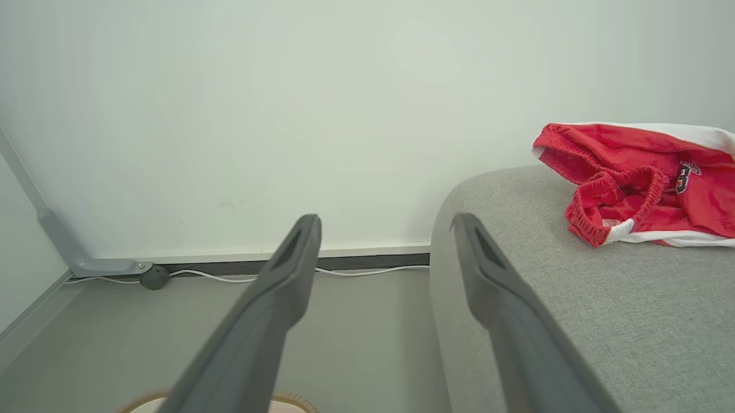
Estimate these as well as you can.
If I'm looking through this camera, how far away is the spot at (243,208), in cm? Approximately 78.0 centimetres.
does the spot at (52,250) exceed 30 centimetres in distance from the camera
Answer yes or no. Yes.
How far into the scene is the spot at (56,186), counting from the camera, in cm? Approximately 77.4 centimetres.
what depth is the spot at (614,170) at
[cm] Approximately 33.6 centimetres.
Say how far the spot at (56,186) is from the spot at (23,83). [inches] Approximately 9.4 inches.
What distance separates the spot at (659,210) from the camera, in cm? Approximately 32.3 centimetres.
